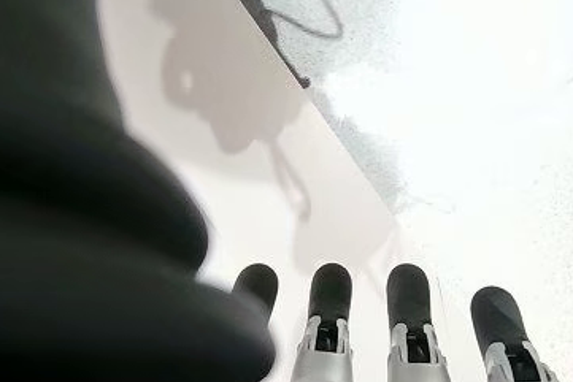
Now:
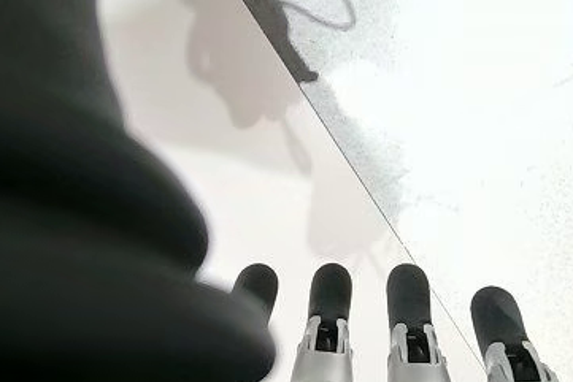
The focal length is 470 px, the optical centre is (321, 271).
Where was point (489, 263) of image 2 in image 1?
[502, 262]
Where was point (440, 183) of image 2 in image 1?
[452, 185]
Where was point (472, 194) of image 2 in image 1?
[484, 195]
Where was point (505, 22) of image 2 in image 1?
[512, 23]
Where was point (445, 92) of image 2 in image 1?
[453, 95]
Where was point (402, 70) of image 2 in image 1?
[410, 75]
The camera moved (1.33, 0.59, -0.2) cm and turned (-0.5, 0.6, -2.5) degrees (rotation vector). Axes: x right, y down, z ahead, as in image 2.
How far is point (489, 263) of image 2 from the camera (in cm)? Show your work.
Same point in image 1: (502, 262)
Lens distortion: small
With the camera's turn undone = (502, 262) rotated by (0.5, -0.6, 2.5) degrees = (497, 266)
Parallax in x = 497 - 489 = 8 px, too small to triangulate
Depth by eye ≈ 65.8 cm
